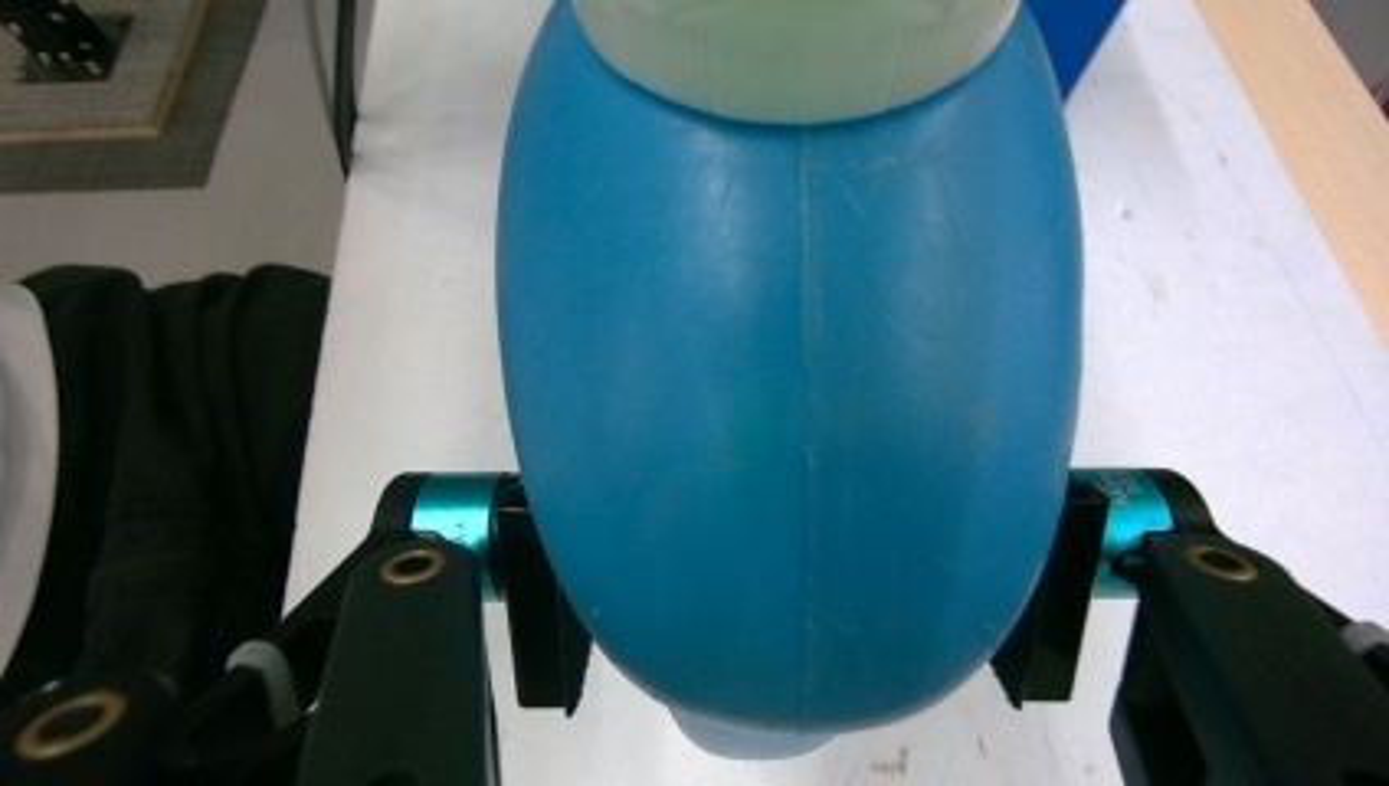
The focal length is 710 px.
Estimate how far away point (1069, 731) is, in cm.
26.7
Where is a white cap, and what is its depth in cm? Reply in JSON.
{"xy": [764, 60], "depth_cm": 4.1}
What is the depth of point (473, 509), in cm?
7.6
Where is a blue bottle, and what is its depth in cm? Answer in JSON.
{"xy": [787, 289], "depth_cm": 4.6}
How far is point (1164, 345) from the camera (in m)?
0.333
